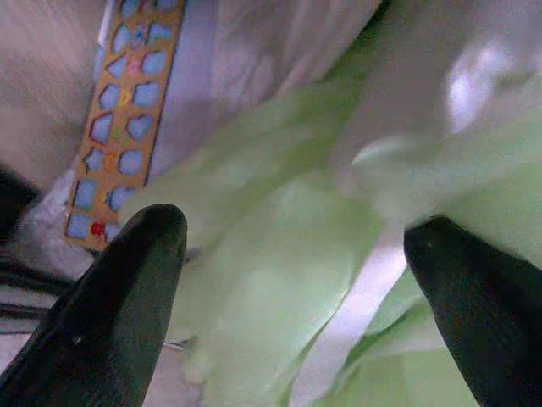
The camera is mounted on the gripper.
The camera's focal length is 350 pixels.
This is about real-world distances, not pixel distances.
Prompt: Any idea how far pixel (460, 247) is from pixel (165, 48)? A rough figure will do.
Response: 37 cm

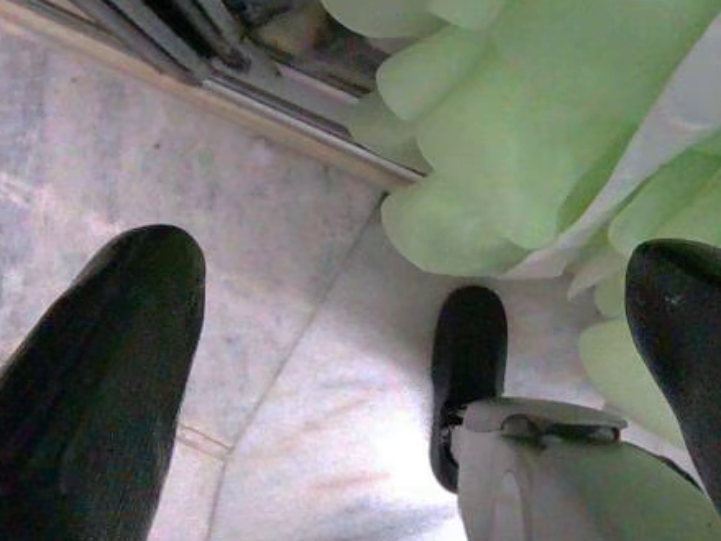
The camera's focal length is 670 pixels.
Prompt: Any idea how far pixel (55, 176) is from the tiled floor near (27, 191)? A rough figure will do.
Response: 3 cm

